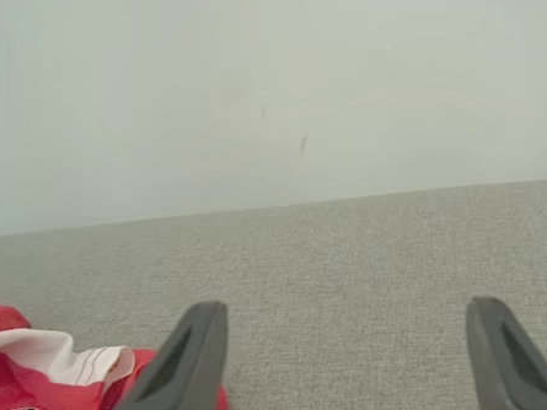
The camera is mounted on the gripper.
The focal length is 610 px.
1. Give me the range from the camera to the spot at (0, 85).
693 millimeters
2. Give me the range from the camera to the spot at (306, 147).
640 millimeters
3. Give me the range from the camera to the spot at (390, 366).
252 millimeters
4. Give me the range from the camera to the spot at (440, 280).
306 millimeters
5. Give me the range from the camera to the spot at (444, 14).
569 millimeters
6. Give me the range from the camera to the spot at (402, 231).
378 millimeters
